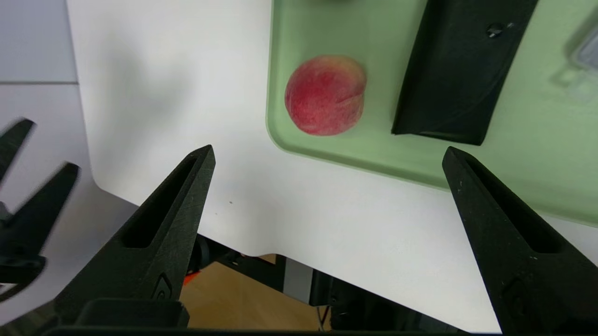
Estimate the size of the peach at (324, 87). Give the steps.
Actual span: about 6.6 cm
Opposite edges: (319, 135), (329, 55)
Apparent span = sqrt((329 - 319)^2 + (135 - 55)^2) = 81 px
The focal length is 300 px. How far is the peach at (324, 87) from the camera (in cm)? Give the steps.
Distance from the camera = focal length * actual span / apparent span = 300 * 6.6 / 81 = 24.4 cm
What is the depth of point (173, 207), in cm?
8.6
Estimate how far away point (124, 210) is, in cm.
68.7
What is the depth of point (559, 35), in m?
0.21
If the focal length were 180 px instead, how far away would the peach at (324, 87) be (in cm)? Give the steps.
Distance from the camera = focal length * actual span / apparent span = 180 * 6.6 / 81 = 14.7 cm
